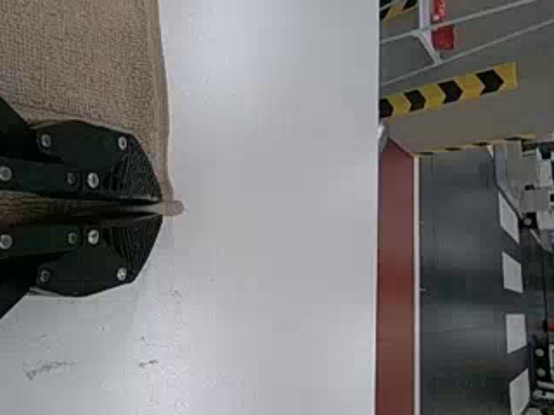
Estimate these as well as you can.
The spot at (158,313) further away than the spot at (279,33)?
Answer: nope
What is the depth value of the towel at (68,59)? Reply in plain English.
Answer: I'd say 0.179 metres.
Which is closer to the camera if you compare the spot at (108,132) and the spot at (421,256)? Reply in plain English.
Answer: That's the spot at (108,132).
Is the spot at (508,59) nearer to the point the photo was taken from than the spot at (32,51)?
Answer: nope
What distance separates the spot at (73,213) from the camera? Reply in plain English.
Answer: The camera is 0.192 metres from the spot at (73,213).
